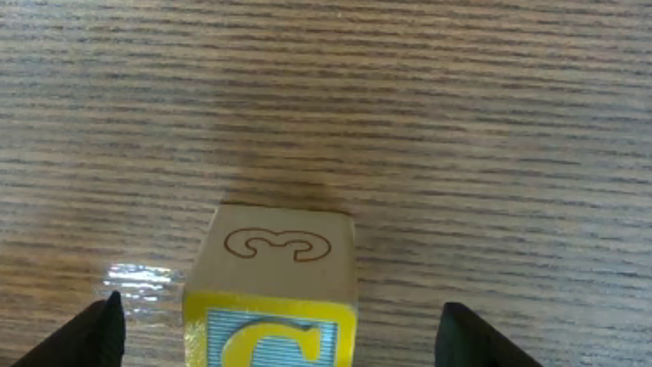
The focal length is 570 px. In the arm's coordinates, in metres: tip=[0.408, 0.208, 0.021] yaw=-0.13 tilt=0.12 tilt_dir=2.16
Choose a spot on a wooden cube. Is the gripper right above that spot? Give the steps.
Wooden cube: pixel (271, 289)
Going straight down, the gripper lands at: (278, 328)
Gap right in the image: about -0.001 m
Gap up in the image: about 0.007 m
Image right, in the arm's axes = (cos(yaw), sin(yaw)) = (cos(-0.13), sin(-0.13)) = (0.992, -0.130)
Image up, in the arm's axes = (-sin(yaw), cos(yaw)) = (0.130, 0.992)
Move = gap right * image right + gap up * image up = -0.001 * (0.992, -0.130) + 0.007 * (0.130, 0.992) = (0.000, 0.007) m
New position = tip + move = (0.408, 0.208) + (0.000, 0.007) = (0.408, 0.215) m
Distance to move = sqrt(0.000^2 + 0.007^2) = 0.007 m
Lined up (within 0.02 m)? 0.007 < 0.02, so yes
